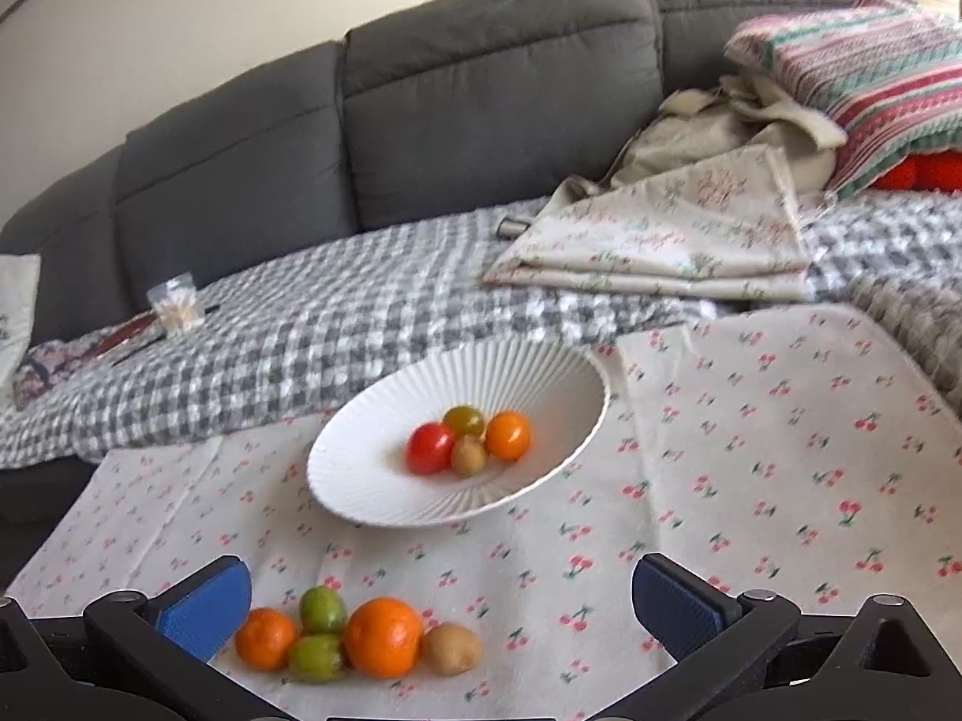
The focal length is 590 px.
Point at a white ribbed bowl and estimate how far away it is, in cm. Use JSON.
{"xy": [379, 418], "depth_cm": 46.9}
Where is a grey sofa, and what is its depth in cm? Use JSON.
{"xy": [443, 110], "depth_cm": 90.7}
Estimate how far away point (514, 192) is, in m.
0.902
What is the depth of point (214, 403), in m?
0.599
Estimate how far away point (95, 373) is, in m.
0.836
